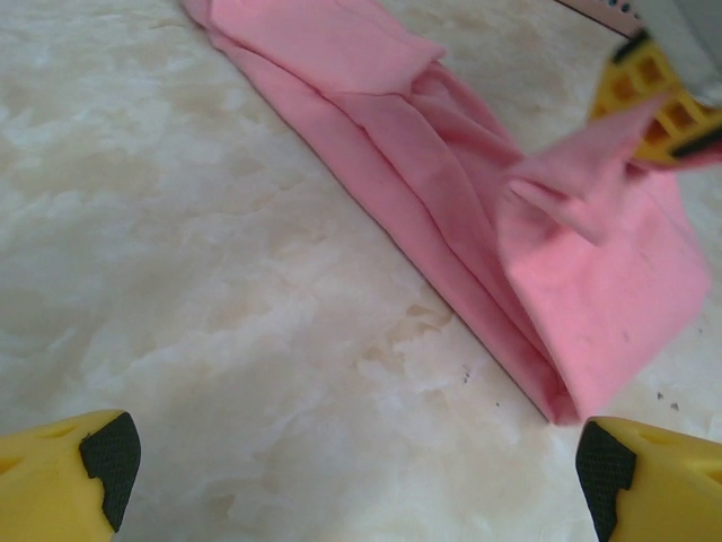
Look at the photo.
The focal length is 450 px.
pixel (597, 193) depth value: 16.5 centimetres.
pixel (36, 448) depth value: 7.4 centimetres.
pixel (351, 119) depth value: 31.2 centimetres.
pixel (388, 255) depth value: 26.3 centimetres.
